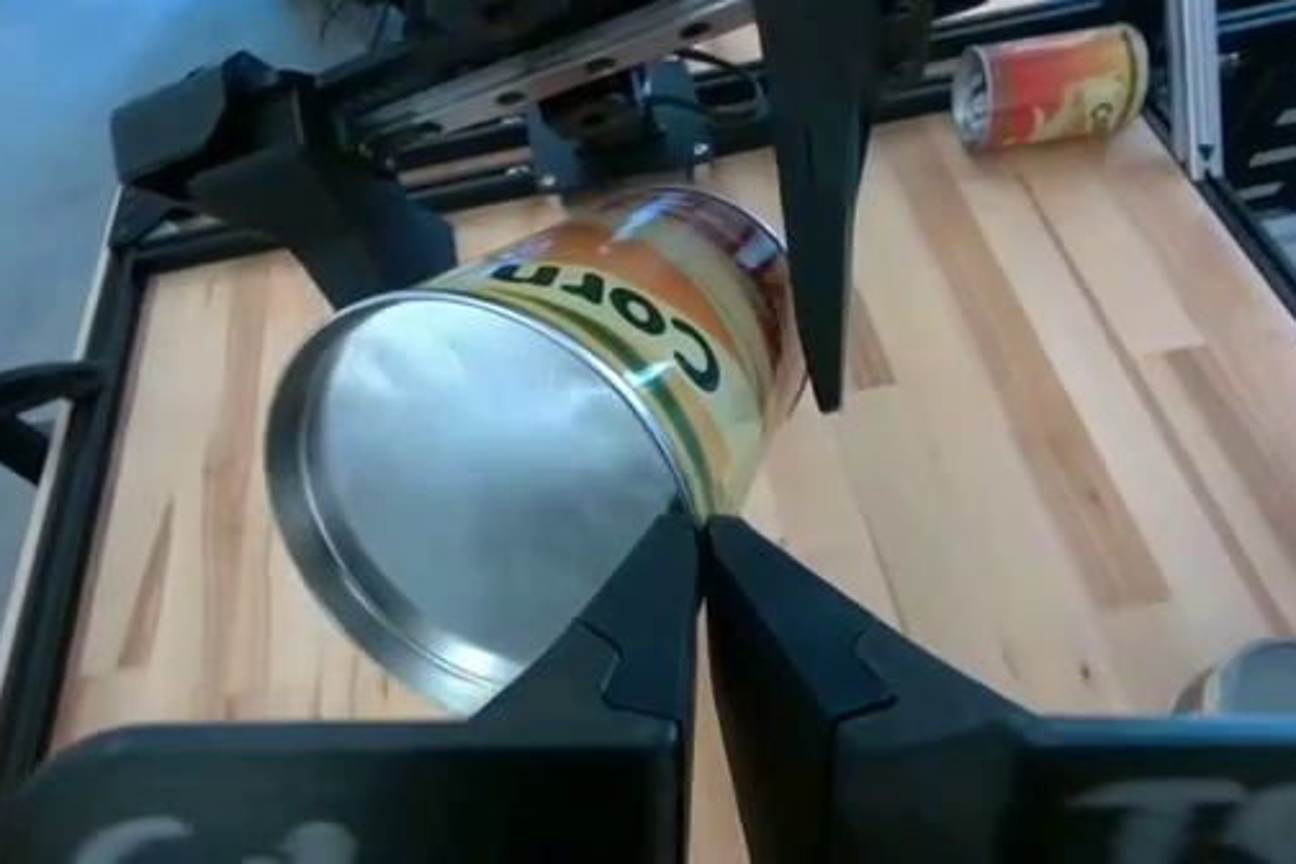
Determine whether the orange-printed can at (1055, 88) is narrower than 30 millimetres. no
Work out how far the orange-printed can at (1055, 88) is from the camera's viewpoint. roughly 531 millimetres
